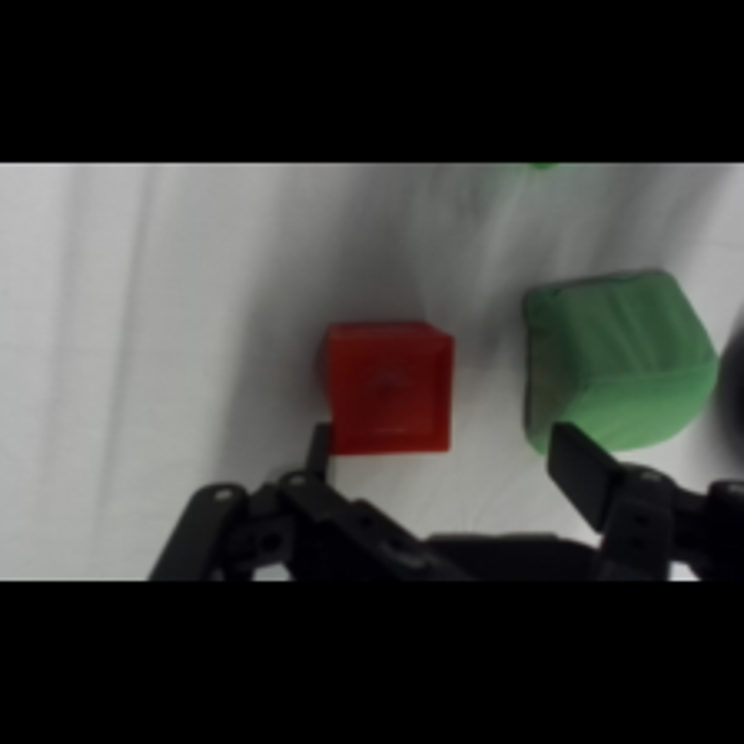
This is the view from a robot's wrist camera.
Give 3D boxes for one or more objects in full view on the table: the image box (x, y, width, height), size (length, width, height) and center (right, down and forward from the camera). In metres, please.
- red plastic cube: [329, 322, 126, 133]; [0.057, 0.055, 0.055]; [0.007, 0.004, 0.201] m
- green object: [525, 272, 192, 183]; [0.090, 0.079, 0.048]; [0.126, -0.003, 0.212] m

